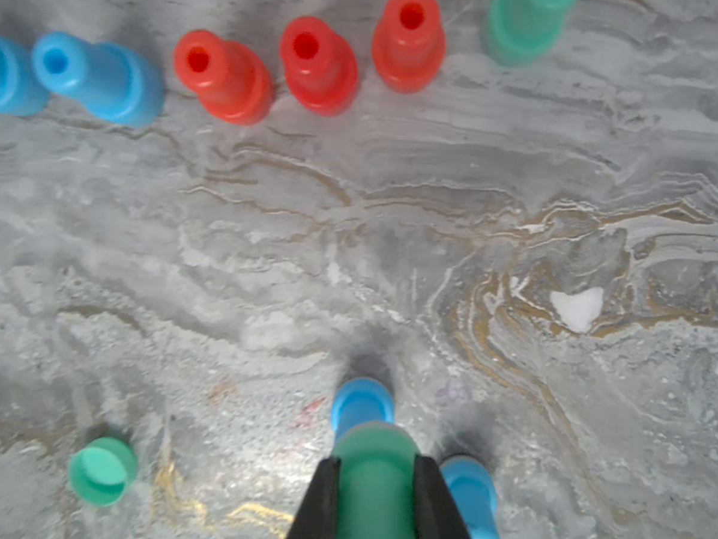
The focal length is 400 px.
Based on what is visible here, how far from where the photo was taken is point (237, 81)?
13.3cm

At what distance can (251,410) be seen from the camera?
18.3cm

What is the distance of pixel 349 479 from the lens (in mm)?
91

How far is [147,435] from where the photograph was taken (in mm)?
190

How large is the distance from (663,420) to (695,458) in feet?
0.072

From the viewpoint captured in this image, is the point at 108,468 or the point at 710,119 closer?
the point at 710,119

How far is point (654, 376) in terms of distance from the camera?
16.5cm

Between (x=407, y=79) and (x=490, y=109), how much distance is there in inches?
1.47

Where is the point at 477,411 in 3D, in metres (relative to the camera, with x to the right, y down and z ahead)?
(0.051, 0.056, 0.174)

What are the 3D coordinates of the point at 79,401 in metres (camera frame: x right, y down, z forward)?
(-0.124, 0.054, 0.190)

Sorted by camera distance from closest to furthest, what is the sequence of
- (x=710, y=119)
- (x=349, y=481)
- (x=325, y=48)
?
(x=349, y=481)
(x=325, y=48)
(x=710, y=119)

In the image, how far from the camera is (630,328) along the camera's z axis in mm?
163

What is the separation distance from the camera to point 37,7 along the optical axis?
0.164 m

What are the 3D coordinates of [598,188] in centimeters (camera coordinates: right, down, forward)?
(9.6, -3.0, 15.5)

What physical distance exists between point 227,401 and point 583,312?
156mm

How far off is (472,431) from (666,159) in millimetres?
130

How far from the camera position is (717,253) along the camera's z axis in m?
0.155

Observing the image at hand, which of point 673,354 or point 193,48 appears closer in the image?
point 193,48

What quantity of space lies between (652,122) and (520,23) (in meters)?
0.069

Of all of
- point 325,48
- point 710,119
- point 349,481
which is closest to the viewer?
point 349,481

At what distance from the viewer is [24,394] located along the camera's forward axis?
0.192m

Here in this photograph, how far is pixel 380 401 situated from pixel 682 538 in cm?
14.8

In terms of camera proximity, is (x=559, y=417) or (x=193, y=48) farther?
(x=559, y=417)
